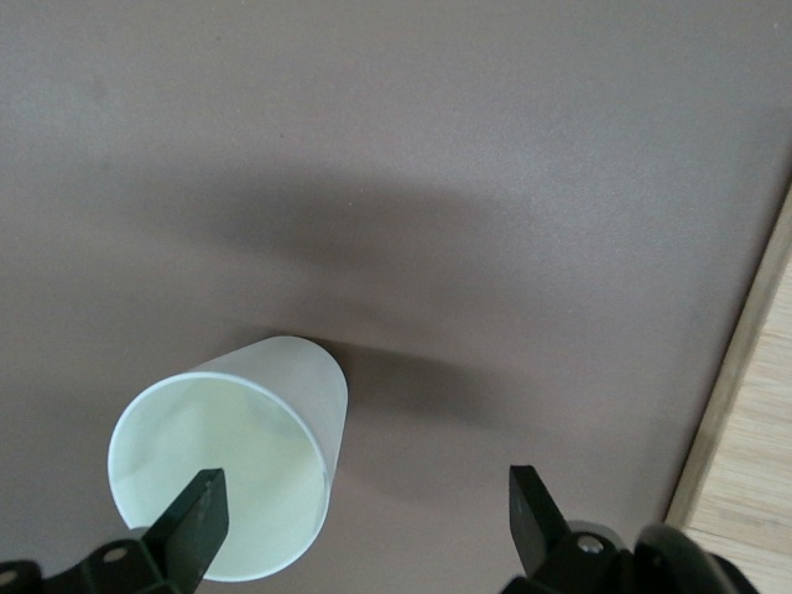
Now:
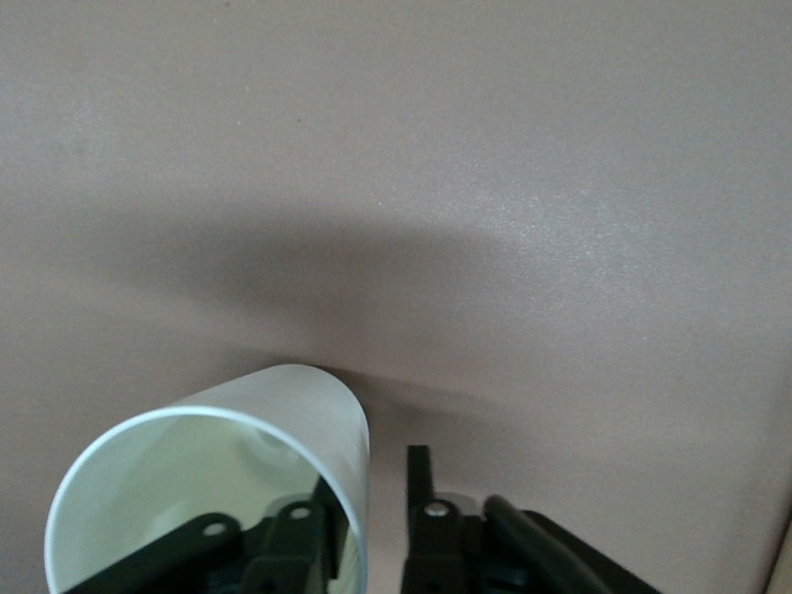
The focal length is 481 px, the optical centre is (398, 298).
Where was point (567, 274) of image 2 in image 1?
[508, 259]
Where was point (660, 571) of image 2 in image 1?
[589, 498]
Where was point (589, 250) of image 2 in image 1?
[527, 239]
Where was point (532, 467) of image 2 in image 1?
[483, 416]
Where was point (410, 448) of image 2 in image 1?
on the gripper
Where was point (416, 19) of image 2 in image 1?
[377, 46]
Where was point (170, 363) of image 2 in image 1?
[190, 335]
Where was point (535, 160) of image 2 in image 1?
[480, 164]
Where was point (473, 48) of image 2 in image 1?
[425, 70]
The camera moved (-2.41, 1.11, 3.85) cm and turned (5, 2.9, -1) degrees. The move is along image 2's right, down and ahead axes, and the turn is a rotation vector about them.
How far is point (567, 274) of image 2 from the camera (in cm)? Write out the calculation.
Match in image 1: (508, 259)
Lens distortion: small
Without the rotation = (508, 259) rotated by (-5, -2.9, 1) degrees = (483, 303)
Shift in x = 483 - 567 = -84 px
Pixels from centre = 483 - 398 = 85 px
Depth = (focal length · move right - pixels from centre · move ahead) / shift = (481 · (-2.41) - 85 · 3.85) / (-84) = (-1159.21 - 327.25) / (-84) = -1486.46 / (-84) = 17.7 cm
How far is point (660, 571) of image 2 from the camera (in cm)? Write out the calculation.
Match in image 1: (589, 498)
Lens distortion: small
Without the rotation = (589, 498) rotated by (-5, -2.9, 1) degrees = (565, 548)
Shift in x = 565 - 660 = -95 px
Pixels from centre = 565 - 398 = 167 px
Depth = (focal length · move right - pixels from centre · move ahead) / shift = (481 · (-2.41) - 167 · 3.85) / (-95) = (-1159.21 - 642.95) / (-95) = -1802.16 / (-95) = 19.0 cm
